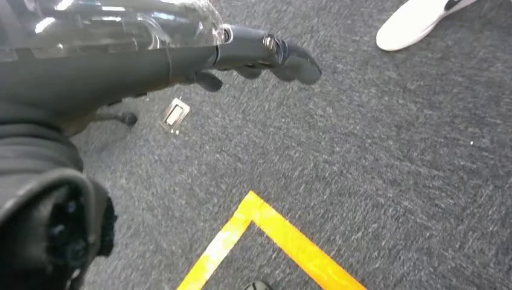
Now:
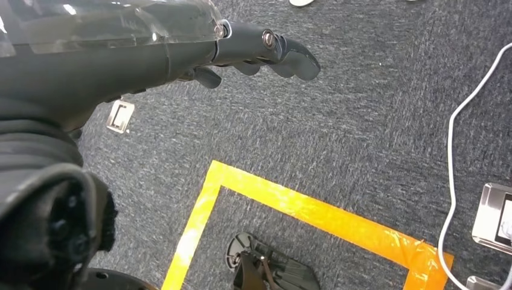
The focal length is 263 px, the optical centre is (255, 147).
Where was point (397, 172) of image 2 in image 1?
[463, 284]
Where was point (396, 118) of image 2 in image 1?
[478, 216]
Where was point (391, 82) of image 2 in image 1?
[481, 169]
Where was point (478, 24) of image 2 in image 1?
out of view
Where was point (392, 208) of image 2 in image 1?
out of view
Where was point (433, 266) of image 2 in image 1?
out of view
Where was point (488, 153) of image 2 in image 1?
out of view
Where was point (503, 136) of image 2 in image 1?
out of view
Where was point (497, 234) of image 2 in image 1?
out of view
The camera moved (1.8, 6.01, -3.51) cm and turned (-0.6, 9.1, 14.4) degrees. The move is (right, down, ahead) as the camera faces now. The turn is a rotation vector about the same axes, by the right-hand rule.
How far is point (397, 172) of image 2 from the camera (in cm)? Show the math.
Match in image 1: (463, 284)
Lens distortion: small
With the camera's turn undone = (463, 284) rotated by (0.6, -9.1, -14.4) degrees = (425, 221)
Parallax in y = 221 − 172 = 49 px
Pixels from centre = 221 − 147 = 74 px
Depth = (focal length × move down − pixels from centre × move ahead) ÷ parallax = (263 × 6.01 − 74 × (-3.51)) ÷ 49 = (1580.63 − (-259.74)) ÷ 49 = 1840.37 ÷ 49 = 37.6 cm
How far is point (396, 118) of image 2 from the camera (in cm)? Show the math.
Match in image 1: (478, 216)
Lens distortion: small
With the camera's turn undone = (478, 216) rotated by (0.6, -9.1, -14.4) degrees = (422, 159)
Parallax in y = 159 − 118 = 41 px
Pixels from centre = 159 − 147 = 12 px
Depth = (focal length × move down − pixels from centre × move ahead) ÷ parallax = (263 × 6.01 − 12 × (-3.51)) ÷ 41 = (1580.63 − (-42.12)) ÷ 41 = 1622.75 ÷ 41 = 39.6 cm
